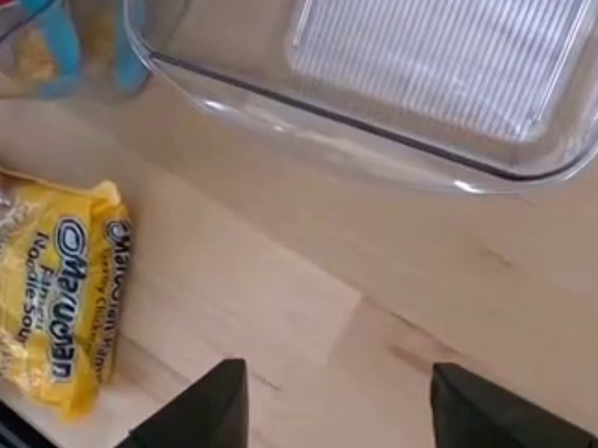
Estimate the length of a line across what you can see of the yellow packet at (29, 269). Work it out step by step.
True size ≈ 11.2 cm
Opposite edges: (11, 381), (44, 185)
Size in pixels = √((44 − 11)² + (381 − 185)²) = 199 px
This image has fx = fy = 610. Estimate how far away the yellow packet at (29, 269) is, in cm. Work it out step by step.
Distance = focal length × true size / size in pixels = 610 × 11.2 / 199 = 34.3 cm
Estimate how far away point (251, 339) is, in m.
0.317
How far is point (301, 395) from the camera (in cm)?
31.1
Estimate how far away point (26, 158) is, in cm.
35.3
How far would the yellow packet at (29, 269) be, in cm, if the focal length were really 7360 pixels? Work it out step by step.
Distance = focal length × true size / size in pixels = 7360 × 11.2 / 199 = 414.2 cm
